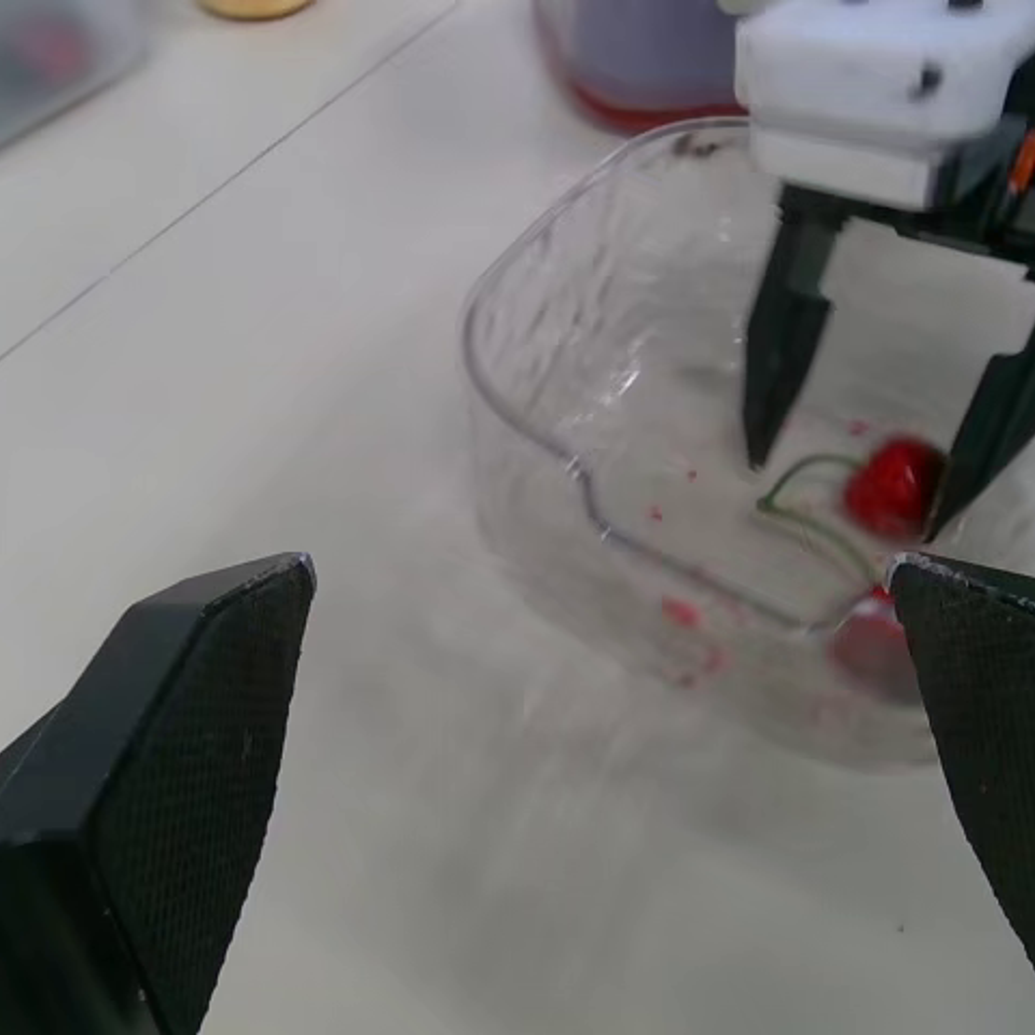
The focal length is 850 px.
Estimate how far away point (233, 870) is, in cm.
7.3
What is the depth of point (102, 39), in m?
0.40
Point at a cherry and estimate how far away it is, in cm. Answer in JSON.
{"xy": [891, 494], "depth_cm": 22.7}
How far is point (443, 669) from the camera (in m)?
0.22
